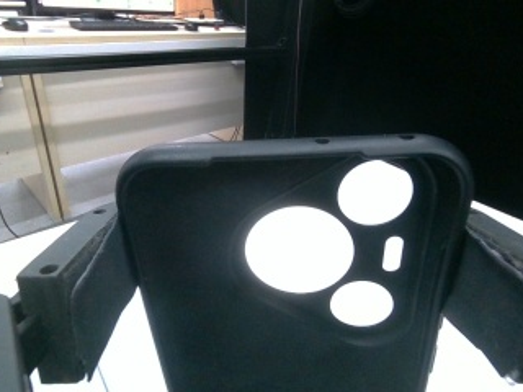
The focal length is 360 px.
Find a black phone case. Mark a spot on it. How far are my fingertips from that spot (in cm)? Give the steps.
Where the fingertips would meet: at (275, 219), depth ≈ 11.4 cm
Black phone case: at (249, 337), depth ≈ 9.4 cm
Ahead = object depth - fingertip depth = 9.4 - 11.4 = -2.0 cm
Right of the fingertips ≈ -0.9 cm
Down from the fingertips ≈ 3.0 cm
Total distance = sqrt(ahead^2 + right^2 + down^2) = sqrt((-2.0)^2 + (-0.9)^2 + 3.0^2) = 3.7 cm
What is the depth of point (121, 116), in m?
1.534
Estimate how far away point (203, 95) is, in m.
1.778
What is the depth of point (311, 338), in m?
0.092
